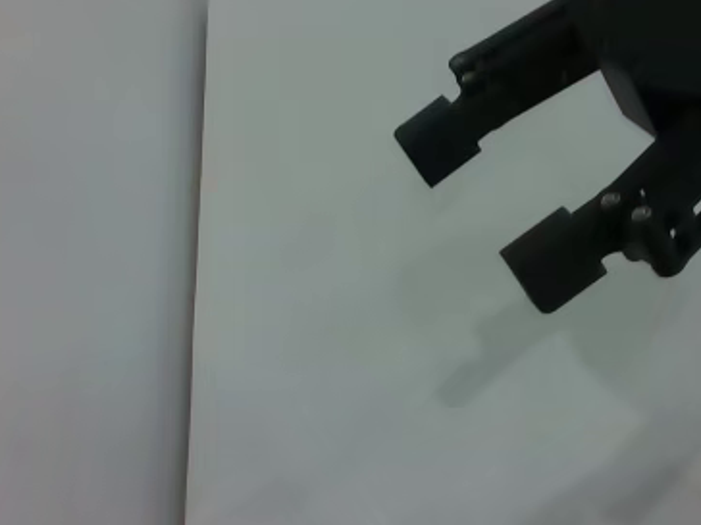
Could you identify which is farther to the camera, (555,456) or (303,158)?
(303,158)

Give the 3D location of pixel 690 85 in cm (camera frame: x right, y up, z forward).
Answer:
(7.5, 3.9, 25.6)

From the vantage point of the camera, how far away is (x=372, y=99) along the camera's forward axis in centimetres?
52.3

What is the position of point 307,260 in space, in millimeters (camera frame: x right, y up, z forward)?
(-18, 1, 494)

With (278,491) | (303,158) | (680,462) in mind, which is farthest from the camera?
(303,158)

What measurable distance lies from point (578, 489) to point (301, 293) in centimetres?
16.1

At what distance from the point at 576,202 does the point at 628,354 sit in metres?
0.070

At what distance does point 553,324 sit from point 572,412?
1.42 inches

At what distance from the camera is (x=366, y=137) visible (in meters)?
0.512

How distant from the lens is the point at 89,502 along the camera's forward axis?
46.3 centimetres

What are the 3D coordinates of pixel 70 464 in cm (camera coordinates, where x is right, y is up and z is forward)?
(-10.8, -7.8, 46.0)

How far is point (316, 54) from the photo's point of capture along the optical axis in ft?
1.847

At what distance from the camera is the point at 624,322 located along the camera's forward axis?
39.0 cm

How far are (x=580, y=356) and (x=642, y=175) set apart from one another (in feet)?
0.512

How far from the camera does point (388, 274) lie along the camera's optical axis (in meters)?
0.463

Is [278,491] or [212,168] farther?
[212,168]

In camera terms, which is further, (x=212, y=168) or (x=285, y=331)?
(x=212, y=168)

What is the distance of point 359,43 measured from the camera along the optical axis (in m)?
0.549

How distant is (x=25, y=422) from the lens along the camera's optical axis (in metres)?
0.445

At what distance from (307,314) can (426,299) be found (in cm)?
5.7

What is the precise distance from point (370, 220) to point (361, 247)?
13 mm

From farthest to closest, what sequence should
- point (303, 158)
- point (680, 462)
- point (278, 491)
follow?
point (303, 158)
point (278, 491)
point (680, 462)

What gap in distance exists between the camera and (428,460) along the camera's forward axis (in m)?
0.408
